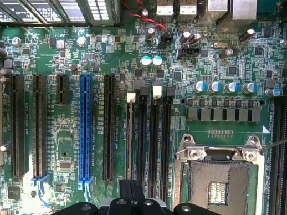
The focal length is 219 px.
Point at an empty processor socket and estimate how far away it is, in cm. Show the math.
Pixel: (219, 188)
Edge pixels: (191, 190), (246, 191)
Apparent size = √((246 − 191)² + (191 − 190)²) = 55 px
Physical size ≈ 4.8 cm
Depth = focal length × physical size ÷ apparent size = 219 × 4.8 ÷ 55 = 19.1 cm
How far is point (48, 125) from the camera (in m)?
0.19
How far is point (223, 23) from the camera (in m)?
0.17
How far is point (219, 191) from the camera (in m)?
0.19
